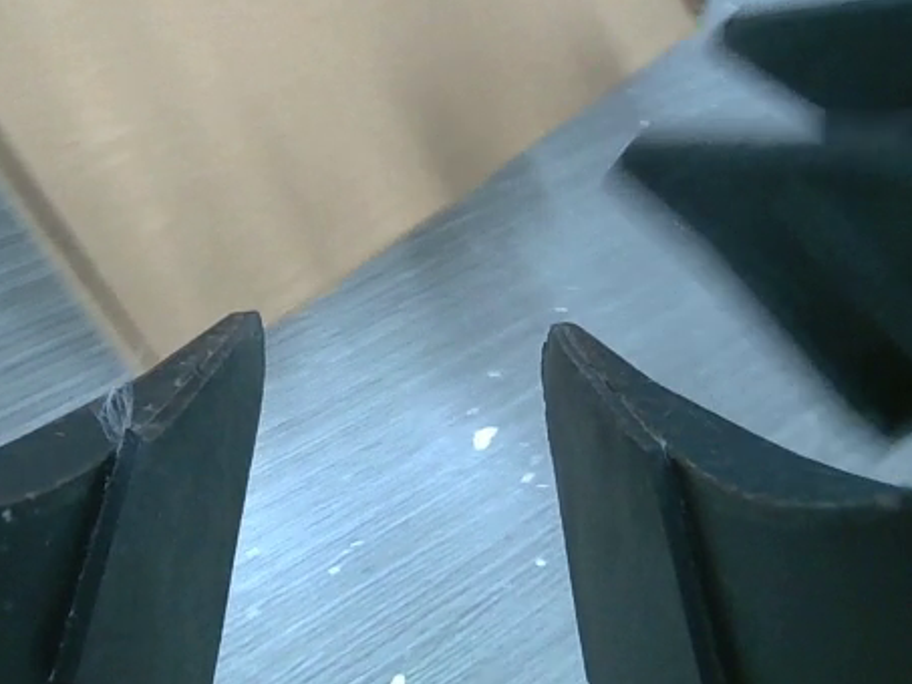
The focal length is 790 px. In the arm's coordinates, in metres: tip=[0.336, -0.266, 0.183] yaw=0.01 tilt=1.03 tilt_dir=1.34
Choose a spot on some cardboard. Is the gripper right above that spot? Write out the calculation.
Cardboard: at (248, 3)
Where the gripper would land: (272, 322)
Gap right in the picture ≈ -0.012 m
Gap up in the picture ≈ 0.102 m
Picture right, in the arm's axes = (cos(yaw), sin(yaw)) = (cos(0.01), sin(0.01)) = (1.000, 0.010)
Picture up, in the arm's axes = (-sin(yaw), cos(yaw)) = (-0.010, 1.000)
Move = gap right × picture right + gap up × picture up = -0.012 × (1.000, 0.010) + 0.102 × (-0.010, 1.000) = (-0.013, 0.102) m
New position = tip + move = (0.336, -0.266) + (-0.013, 0.102) = (0.323, -0.164) m
Length of the move = √((-0.013)² + 0.102²) = 0.103 m
Lined up (within 0.02 m)? 0.103 ≥ 0.02, so no
